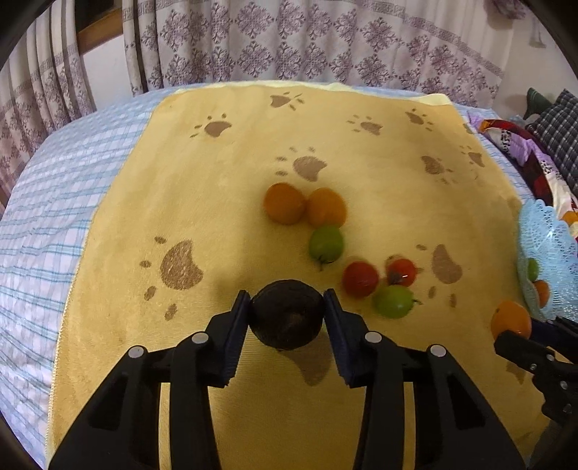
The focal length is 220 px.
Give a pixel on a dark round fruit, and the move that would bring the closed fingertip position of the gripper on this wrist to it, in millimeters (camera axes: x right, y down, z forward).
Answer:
(287,320), offset (1, 4, -30)

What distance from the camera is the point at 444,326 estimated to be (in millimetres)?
149

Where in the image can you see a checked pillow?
[556,127]

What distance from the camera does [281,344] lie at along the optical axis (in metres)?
0.105

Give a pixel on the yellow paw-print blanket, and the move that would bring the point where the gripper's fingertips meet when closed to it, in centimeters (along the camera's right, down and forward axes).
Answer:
[217, 203], offset (-6.6, -6.9, 7.4)

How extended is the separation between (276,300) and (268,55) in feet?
2.631

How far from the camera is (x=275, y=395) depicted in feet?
0.406

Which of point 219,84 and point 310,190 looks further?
point 219,84

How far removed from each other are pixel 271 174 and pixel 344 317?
0.587 ft

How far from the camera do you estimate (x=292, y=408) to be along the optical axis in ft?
0.390

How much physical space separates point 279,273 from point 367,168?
173mm

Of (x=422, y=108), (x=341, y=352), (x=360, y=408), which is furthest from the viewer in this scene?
(x=422, y=108)

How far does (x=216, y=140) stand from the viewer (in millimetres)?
264

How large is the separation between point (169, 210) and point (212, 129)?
0.507 feet

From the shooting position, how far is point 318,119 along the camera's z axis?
0.305 m

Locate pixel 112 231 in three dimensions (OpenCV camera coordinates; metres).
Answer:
(-0.178, -0.008, 0.177)

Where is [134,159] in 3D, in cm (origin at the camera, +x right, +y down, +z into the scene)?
(-21.5, -11.2, 24.7)

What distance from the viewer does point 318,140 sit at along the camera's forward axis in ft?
0.901

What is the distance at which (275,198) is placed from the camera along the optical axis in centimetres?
18.3

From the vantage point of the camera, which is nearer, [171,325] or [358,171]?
[171,325]

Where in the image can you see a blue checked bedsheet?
(47, 224)
